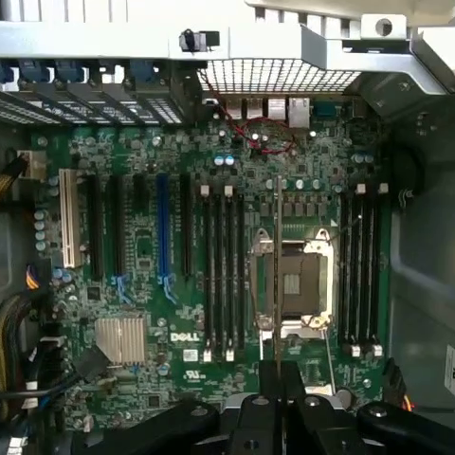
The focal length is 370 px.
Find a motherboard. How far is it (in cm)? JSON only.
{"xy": [154, 217], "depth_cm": 34.1}
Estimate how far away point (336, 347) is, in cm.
35.8
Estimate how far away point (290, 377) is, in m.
0.13
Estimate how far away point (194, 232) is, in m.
0.34
